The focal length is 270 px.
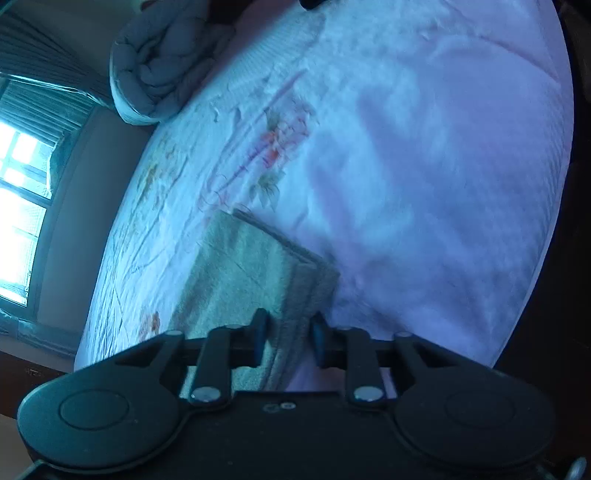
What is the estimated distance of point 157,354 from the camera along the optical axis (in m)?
0.071

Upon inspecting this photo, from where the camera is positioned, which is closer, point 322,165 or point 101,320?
point 322,165

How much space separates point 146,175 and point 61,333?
5.259ft

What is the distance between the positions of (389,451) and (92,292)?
2.067m

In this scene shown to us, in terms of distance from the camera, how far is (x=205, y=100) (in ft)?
1.822

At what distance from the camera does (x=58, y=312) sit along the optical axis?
1419 millimetres

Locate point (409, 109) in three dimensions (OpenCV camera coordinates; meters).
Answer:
(0.079, -0.092, 0.151)

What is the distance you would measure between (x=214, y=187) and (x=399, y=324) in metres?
0.258

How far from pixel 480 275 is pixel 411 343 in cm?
5.6

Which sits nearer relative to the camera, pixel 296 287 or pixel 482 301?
pixel 482 301

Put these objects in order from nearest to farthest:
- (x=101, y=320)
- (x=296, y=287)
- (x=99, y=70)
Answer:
(x=296, y=287) → (x=101, y=320) → (x=99, y=70)

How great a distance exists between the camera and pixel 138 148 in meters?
1.532

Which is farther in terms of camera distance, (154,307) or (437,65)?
(154,307)

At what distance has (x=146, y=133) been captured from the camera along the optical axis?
1538 millimetres

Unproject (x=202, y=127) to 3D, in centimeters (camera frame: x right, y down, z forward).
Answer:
(-16.3, -23.2, 46.6)

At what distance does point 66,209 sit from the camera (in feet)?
4.404

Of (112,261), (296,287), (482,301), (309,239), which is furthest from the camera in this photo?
(112,261)

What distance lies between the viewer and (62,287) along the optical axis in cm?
141.2

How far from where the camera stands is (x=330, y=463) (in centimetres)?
3.7

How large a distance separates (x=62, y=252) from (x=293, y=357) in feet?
6.438

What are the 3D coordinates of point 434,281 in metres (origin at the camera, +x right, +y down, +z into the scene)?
(0.068, 0.015, 0.115)

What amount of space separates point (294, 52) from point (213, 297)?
342mm

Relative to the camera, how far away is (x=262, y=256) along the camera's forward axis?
161mm
